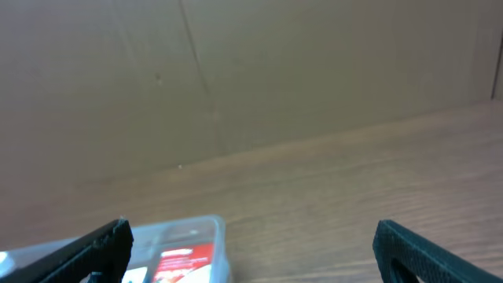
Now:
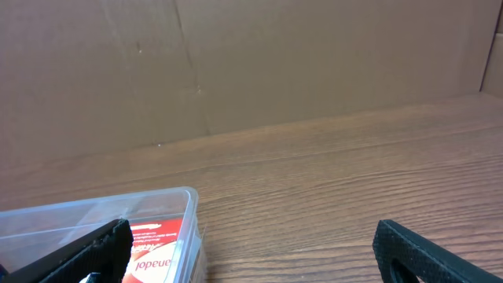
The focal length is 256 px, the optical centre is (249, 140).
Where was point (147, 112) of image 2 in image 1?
[168, 136]
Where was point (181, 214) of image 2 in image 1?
[210, 240]
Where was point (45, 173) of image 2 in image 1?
[78, 198]
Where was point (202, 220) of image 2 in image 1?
[227, 242]
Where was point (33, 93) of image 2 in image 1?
[65, 125]
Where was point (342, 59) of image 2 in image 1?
[350, 77]
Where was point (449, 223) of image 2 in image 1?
[461, 239]
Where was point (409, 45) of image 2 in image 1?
[415, 60]
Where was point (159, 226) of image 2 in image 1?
[191, 251]
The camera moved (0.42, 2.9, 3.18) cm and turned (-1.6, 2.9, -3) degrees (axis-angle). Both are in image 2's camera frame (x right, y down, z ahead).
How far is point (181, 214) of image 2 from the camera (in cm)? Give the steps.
In image 1: (210, 240)
Lens distortion: small
With the camera's turn undone = (210, 240) rotated by (1.6, -2.9, 3) degrees = (192, 230)
Disparity in y = 230 - 214 = 16 px
Pixels from centre = 230 - 140 = 90 px
Depth = (focal length × move down - pixels from centre × move ahead) / disparity = (256 × 2.9 - 90 × 3.18) / 16 = (742.4 - 286.2) / 16 = 456.2 / 16 = 28.5 cm
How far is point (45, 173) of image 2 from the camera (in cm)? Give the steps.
In image 1: (78, 198)
Lens distortion: small
With the camera's turn undone = (78, 198) rotated by (1.6, -2.9, 3) degrees = (57, 183)
Disparity in x = 57 - 45 = 12 px
Pixels from centre = 57 - 249 = -192 px
Depth = (focal length × move right - pixels from centre × move ahead) / disparity = (256 × 0.42 - (-192) × 3.18) / 12 = (107.52 - (-610.56)) / 12 = 718.08 / 12 = 59.8 cm
